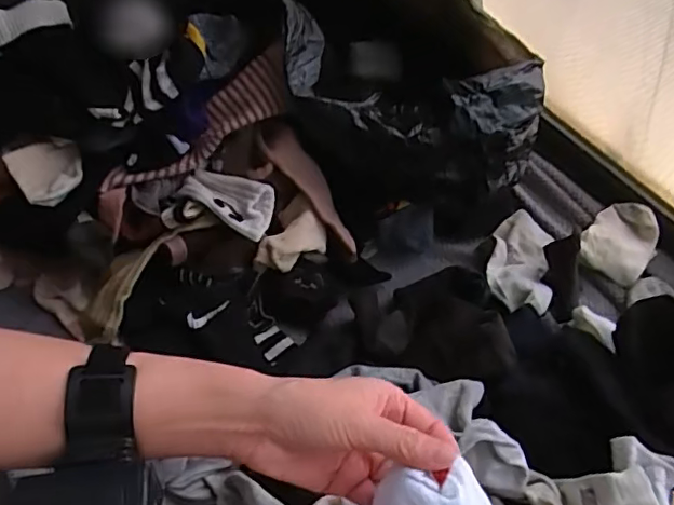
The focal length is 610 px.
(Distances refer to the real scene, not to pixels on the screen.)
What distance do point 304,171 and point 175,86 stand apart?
153 mm

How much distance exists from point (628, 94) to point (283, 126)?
0.386m

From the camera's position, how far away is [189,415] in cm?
34.5

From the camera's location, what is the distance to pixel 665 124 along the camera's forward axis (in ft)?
2.188

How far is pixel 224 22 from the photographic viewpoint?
0.659 meters

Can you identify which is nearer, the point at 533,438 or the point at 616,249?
the point at 533,438

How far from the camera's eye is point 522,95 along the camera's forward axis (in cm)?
65.0

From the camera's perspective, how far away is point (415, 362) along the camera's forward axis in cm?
57.3

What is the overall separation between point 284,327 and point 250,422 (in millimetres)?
322

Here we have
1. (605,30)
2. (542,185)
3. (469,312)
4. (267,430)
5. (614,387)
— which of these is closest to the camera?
(267,430)

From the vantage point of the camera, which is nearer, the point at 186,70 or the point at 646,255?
the point at 186,70

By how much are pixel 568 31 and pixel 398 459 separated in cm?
56.3

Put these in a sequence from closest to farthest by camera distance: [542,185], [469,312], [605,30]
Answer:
[469,312] → [605,30] → [542,185]

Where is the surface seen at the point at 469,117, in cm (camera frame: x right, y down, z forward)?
(13.0, -13.4, 59.7)

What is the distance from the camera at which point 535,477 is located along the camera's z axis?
498mm

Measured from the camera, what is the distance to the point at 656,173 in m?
0.700

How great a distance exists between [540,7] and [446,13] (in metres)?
0.111

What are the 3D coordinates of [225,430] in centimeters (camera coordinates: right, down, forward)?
(-6.4, 10.2, 34.7)

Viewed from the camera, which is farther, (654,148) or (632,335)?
(654,148)

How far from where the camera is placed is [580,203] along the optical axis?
2.427ft

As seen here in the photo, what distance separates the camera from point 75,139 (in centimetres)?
61.8

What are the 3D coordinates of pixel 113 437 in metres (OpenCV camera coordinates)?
(-0.124, 0.103, 0.337)

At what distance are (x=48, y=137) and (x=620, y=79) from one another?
622mm
